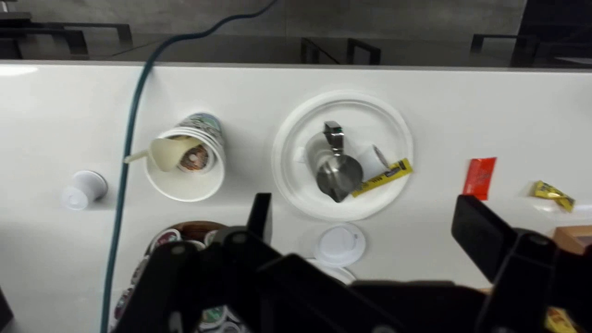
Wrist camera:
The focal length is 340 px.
What is the depth value of the point at 258,77? (in inches)
19.0 inches
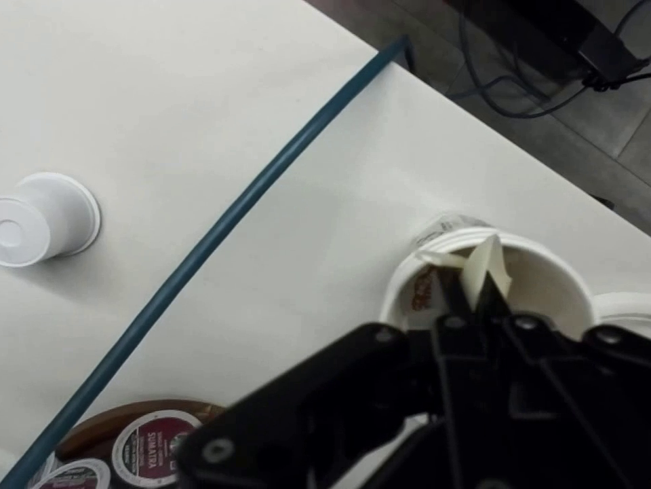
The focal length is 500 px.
What is the depth value of the point at 454,365? (in inches)
3.9 inches
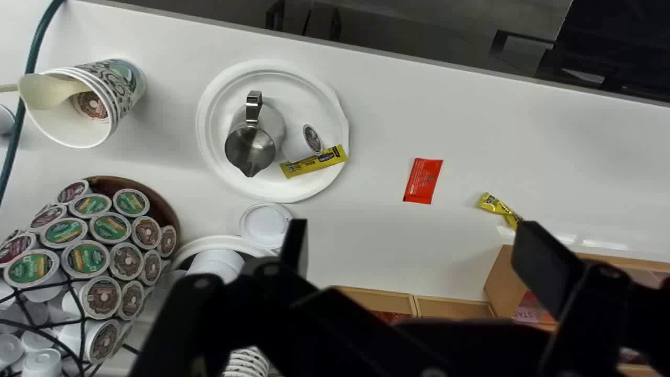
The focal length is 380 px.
What is the depth value of the point at 617,82? (in inches)
29.3 inches
